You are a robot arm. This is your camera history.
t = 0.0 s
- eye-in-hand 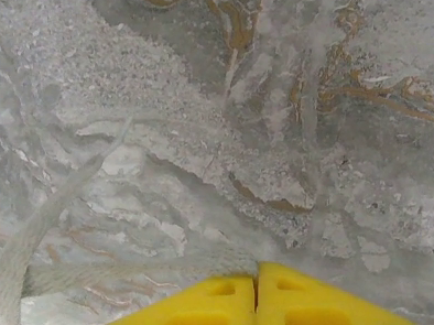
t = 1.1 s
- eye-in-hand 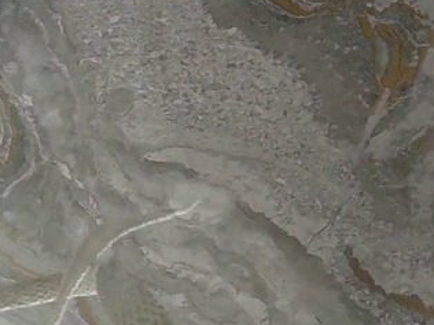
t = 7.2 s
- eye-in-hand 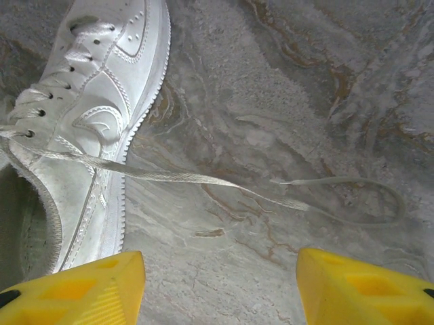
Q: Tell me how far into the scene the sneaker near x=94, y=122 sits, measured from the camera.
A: The z-distance from the camera to the sneaker near x=94, y=122 is 17.1 cm.
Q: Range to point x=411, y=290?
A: From the look of it, point x=411, y=290 is 6.2 cm from the camera.
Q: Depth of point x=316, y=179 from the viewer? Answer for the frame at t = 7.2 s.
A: The range from the camera to point x=316, y=179 is 22.3 cm.
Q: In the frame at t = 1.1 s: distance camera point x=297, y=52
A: The distance from the camera to point x=297, y=52 is 19.8 cm.
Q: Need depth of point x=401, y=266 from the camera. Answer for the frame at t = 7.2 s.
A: Point x=401, y=266 has a depth from the camera of 20.9 cm.
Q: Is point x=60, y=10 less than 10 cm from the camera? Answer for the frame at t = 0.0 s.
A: no
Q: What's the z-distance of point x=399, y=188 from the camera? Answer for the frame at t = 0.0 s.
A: The z-distance from the camera to point x=399, y=188 is 17.9 cm.
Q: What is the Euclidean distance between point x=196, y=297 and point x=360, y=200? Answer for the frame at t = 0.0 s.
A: As the crow flies, point x=196, y=297 to point x=360, y=200 is 12.4 cm.
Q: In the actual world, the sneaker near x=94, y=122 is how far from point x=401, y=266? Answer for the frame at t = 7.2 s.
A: Point x=401, y=266 lies at a distance from the sneaker near x=94, y=122 of about 25.5 cm.
